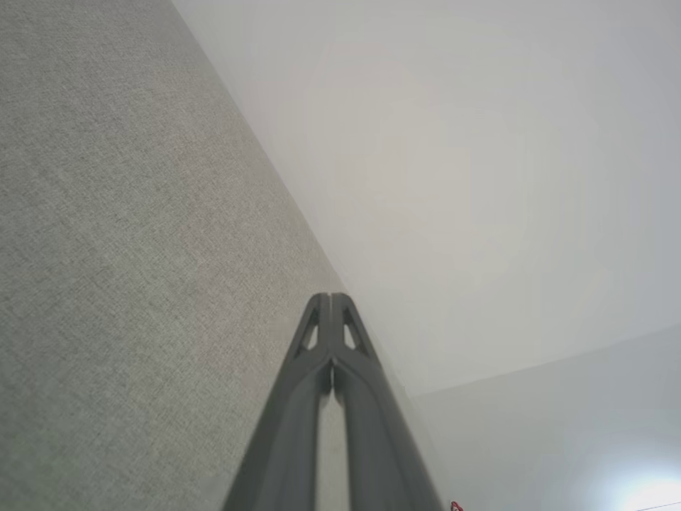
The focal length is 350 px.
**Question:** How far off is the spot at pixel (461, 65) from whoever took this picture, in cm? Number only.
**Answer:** 48.1

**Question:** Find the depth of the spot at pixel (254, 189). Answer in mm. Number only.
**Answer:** 348

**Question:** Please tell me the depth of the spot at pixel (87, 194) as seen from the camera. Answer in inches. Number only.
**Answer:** 7.1

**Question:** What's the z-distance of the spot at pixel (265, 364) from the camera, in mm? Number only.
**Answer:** 262

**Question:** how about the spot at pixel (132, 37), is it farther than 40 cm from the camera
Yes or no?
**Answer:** No.

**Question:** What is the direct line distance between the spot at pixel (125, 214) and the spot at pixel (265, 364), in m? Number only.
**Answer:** 0.141

